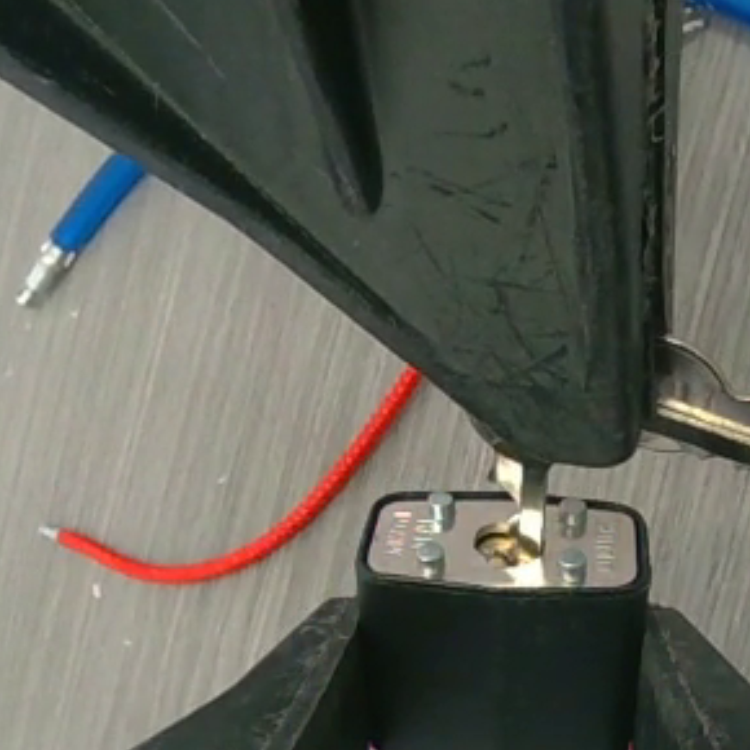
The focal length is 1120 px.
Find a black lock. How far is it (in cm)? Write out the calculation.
Pixel: (503, 621)
Edges: (360, 632), (642, 632)
Span in the image = 642 − 360 = 282 px
True span ≈ 3.2 cm
Depth = focal length × true span / span in the image = 1120 × 3.2 / 282 = 12.7 cm
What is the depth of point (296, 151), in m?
0.10
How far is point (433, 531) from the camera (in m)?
0.13
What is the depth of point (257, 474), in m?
0.35
